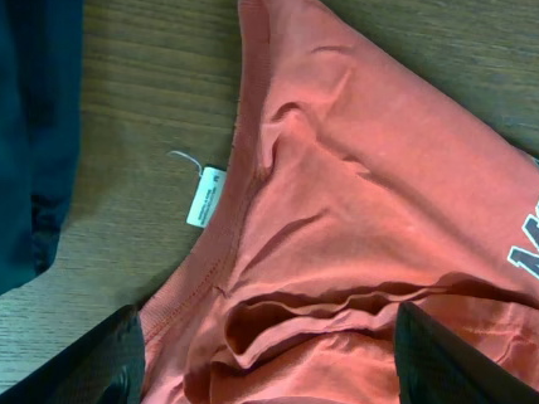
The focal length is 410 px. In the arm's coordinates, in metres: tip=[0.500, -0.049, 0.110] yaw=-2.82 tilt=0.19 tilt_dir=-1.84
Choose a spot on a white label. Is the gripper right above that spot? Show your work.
White label: at (213, 179)
Spot straight below the gripper: (247, 183)
Gap right in the picture ≈ -0.016 m
Gap up in the picture ≈ 0.001 m
Picture right, in the arm's axes = (cos(yaw), sin(yaw)) = (cos(-2.82), sin(-2.82)) = (-0.949, -0.316)
Picture up, in the arm's axes = (-sin(yaw), cos(yaw)) = (0.316, -0.949)
Move = gap right · picture right + gap up · picture up = -0.016 · (-0.949, -0.316) + 0.001 · (0.316, -0.949) = (0.015, 0.004) m
New position = tip + move = (0.500, -0.049) + (0.015, 0.004) = (0.515, -0.045) m
Distance to move = √(0.015² + 0.004²) = 0.016 m
Lined up (within 0.02 m)? 0.016 < 0.02, so yes
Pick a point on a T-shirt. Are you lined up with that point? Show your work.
T-shirt: at (387, 207)
Spot straight below the gripper: (247, 183)
Gap right in the picture ≈ 0.072 m
Gap up in the picture ≈ -0.015 m
Picture right, in the arm's axes = (cos(yaw), sin(yaw)) = (cos(-2.82), sin(-2.82)) = (-0.949, -0.316)
Picture up, in the arm's axes = (-sin(yaw), cos(yaw)) = (0.316, -0.949)
Move = gap right · picture right + gap up · picture up = 0.072 · (-0.949, -0.316) + (-0.015) · (0.316, -0.949) = (-0.073, -0.009) m
New position = tip + move = (0.500, -0.049) + (-0.073, -0.009) = (0.427, -0.058) m
Distance to move = √((-0.073)² + (-0.009)²) = 0.074 m
Lined up (within 0.02 m)? 0.074 ≥ 0.02, so no
